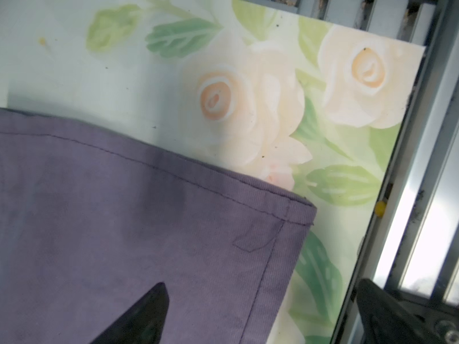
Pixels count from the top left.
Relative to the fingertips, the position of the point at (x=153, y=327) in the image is lower.
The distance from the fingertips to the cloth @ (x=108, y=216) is 4.8in.
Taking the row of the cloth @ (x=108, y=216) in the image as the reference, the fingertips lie below it.
